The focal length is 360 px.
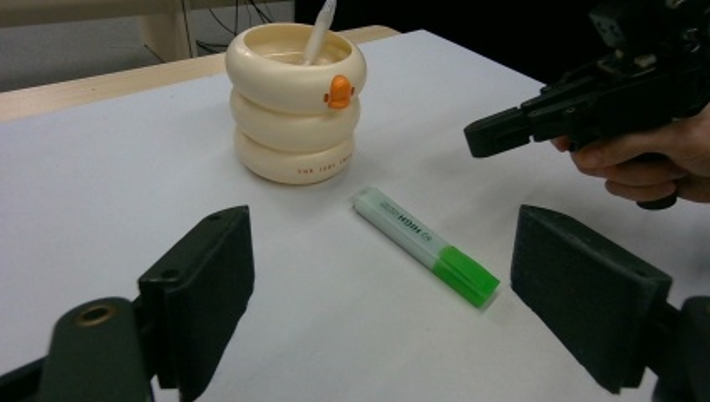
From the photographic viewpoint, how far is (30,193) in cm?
25.5

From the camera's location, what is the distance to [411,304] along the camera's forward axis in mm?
233

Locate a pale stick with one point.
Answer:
(318, 30)

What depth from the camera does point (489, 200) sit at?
0.321 m

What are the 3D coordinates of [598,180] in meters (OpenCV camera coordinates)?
(0.249, -0.022, 0.369)

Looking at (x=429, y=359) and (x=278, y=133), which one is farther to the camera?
(x=278, y=133)

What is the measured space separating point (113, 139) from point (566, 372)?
0.379 meters

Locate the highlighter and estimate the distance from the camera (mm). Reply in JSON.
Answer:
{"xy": [427, 243], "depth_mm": 254}

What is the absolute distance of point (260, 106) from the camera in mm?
252

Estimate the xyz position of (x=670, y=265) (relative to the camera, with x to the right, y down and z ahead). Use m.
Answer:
(0.257, 0.052, 0.294)

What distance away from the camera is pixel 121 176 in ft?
0.916

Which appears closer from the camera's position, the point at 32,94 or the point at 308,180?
the point at 308,180

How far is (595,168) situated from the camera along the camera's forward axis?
245 millimetres

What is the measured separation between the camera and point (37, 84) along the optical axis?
1.553 metres

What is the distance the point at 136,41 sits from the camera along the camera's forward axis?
1963mm

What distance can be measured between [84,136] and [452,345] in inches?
13.20

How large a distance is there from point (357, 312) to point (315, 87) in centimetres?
14.5

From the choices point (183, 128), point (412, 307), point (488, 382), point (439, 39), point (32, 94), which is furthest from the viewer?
point (439, 39)

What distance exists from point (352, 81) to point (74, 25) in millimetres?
2501
